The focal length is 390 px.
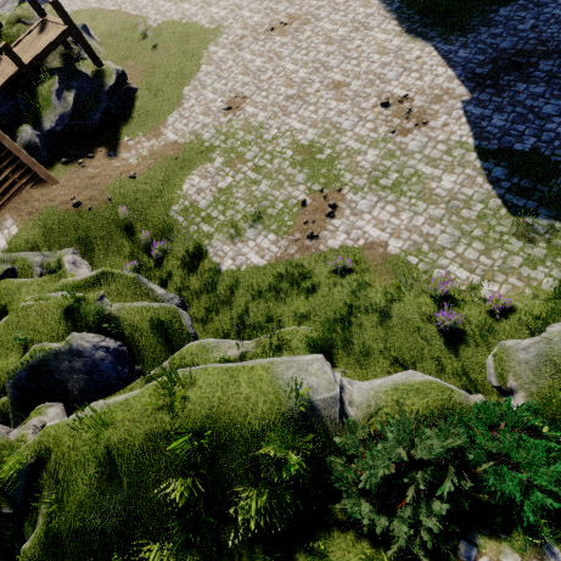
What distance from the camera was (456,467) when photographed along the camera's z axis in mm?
7013

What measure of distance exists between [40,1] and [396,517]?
46.2m

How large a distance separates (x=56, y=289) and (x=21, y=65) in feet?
38.8

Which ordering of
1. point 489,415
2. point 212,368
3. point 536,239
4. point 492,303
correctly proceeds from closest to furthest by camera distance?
point 489,415 < point 212,368 < point 492,303 < point 536,239

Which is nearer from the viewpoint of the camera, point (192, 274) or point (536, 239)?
point (536, 239)

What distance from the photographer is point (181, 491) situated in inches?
259

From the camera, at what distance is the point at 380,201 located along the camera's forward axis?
42.3 feet

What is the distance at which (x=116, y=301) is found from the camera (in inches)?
472

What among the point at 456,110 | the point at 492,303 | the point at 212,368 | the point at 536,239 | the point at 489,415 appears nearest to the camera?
the point at 489,415

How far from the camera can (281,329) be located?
11284mm

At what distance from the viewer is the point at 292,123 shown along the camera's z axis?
16.0m

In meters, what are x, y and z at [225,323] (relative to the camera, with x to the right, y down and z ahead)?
(-1.76, 1.36, 12.09)

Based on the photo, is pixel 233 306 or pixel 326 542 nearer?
pixel 326 542

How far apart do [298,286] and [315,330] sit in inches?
67.6

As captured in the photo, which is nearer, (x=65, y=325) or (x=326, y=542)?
(x=326, y=542)

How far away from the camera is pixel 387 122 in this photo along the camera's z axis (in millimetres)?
14497

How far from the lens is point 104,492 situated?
6.85m

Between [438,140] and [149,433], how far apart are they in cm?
1243

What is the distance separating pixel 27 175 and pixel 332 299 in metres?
14.4

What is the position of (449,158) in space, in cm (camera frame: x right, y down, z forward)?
(530, -383, 1293)

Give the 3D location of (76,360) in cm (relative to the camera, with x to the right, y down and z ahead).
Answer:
(-540, 212, 981)

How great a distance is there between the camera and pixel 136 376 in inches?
420

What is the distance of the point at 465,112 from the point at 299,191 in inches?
235
